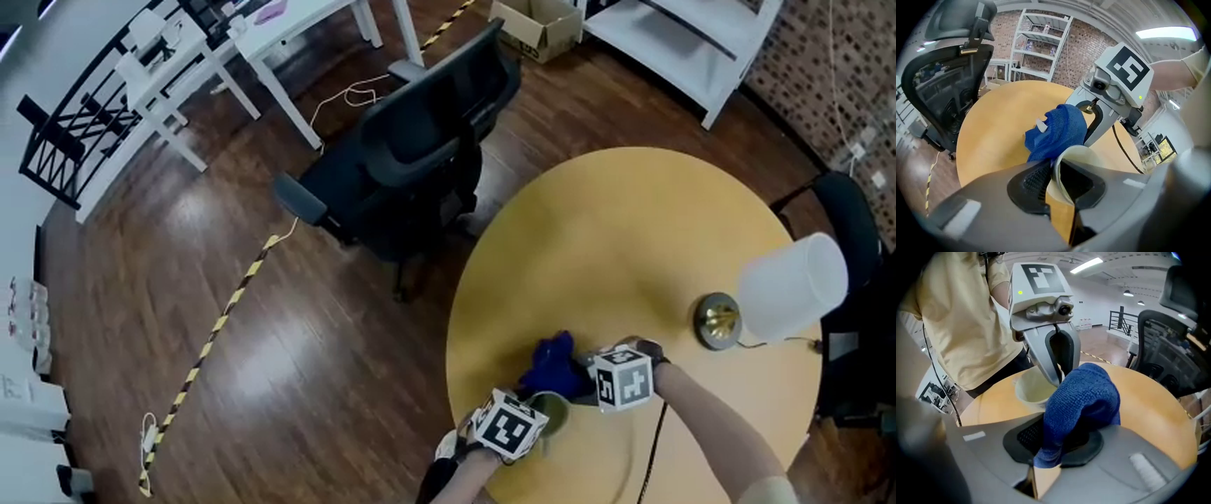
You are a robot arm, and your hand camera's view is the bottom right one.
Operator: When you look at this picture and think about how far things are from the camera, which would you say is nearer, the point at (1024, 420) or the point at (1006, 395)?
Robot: The point at (1024, 420)
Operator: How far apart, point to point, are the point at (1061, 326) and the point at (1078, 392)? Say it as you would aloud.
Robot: Ten centimetres
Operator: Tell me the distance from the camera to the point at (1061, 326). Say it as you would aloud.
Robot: Ten centimetres
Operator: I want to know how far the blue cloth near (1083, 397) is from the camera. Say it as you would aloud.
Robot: Seven centimetres
